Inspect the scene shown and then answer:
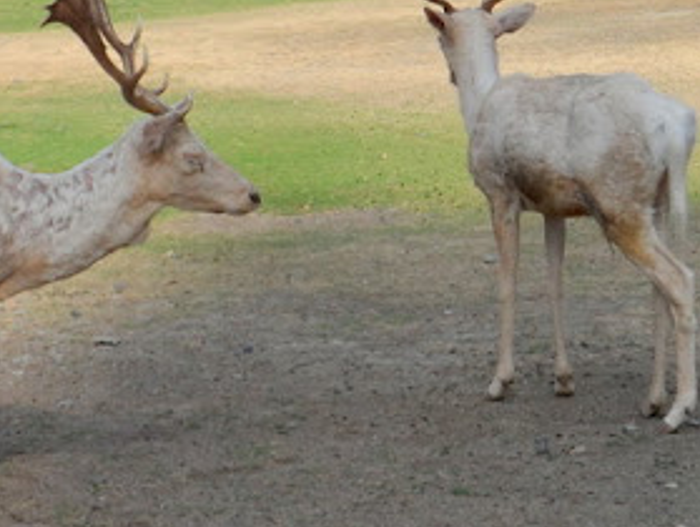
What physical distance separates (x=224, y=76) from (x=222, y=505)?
11709 millimetres

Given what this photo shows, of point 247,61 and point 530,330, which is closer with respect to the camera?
point 530,330

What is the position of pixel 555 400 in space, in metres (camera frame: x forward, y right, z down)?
(9.76, 0.89, 0.59)

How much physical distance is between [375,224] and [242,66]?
23.8 ft

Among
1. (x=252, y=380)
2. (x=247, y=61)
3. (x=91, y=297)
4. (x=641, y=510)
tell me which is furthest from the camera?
(x=247, y=61)

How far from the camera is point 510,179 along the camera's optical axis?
9589 millimetres

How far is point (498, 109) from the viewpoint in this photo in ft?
31.7

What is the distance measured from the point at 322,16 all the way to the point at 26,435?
15114mm

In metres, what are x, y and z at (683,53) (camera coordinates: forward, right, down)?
(20.00, 3.00, -1.88)

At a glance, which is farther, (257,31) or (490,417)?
(257,31)

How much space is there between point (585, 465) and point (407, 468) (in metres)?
0.70

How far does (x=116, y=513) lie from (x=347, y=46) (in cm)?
1359

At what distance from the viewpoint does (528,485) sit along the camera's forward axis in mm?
8666

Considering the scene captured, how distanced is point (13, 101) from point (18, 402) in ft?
29.2

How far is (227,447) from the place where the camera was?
9.27 meters

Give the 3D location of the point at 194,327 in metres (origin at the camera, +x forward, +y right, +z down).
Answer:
(11.32, -0.79, 0.33)

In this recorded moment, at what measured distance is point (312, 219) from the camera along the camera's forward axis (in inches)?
545

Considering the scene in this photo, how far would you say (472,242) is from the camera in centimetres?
1295

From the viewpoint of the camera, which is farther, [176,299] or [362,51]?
[362,51]

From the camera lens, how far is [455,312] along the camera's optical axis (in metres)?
11.4

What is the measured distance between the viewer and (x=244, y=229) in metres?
13.8

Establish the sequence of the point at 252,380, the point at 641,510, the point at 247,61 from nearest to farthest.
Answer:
1. the point at 641,510
2. the point at 252,380
3. the point at 247,61

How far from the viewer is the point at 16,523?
842cm
